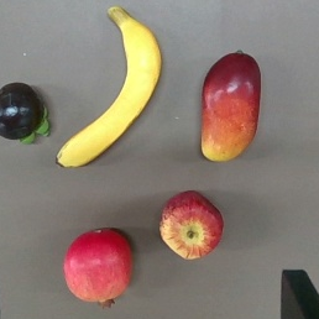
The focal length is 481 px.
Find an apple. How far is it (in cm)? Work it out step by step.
Position in the image: (192, 224)
Opposite edges: (167, 202), (214, 249)
Size in pixels = sqrt((214 - 167)^2 + (249 - 202)^2) = 66 px
Actual size ≈ 7.2 cm
Distance from the camera = focal length * actual size / size in pixels = 481 * 7.2 / 66 = 52.5 cm
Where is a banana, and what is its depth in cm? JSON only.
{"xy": [136, 93], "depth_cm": 52.3}
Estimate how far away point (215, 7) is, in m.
0.545
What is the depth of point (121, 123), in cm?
52.6
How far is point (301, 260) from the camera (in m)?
0.581
